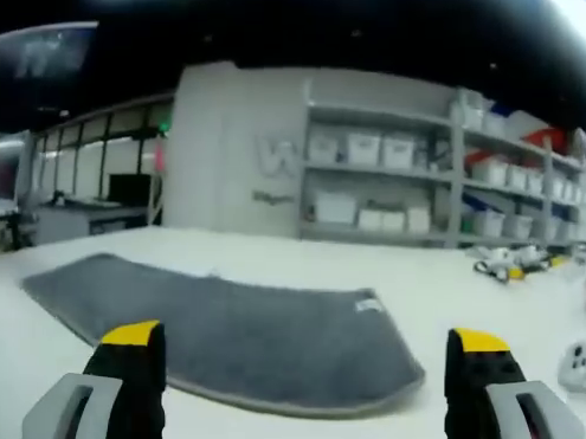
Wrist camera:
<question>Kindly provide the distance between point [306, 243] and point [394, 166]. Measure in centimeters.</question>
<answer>142.1 cm</answer>
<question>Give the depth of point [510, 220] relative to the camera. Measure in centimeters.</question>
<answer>211.1 cm</answer>
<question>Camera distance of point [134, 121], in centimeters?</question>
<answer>346.2 cm</answer>
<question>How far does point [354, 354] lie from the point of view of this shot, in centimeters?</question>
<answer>27.5 cm</answer>
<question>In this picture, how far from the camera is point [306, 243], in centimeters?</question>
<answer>108.7 cm</answer>
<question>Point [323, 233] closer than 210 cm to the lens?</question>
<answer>no</answer>
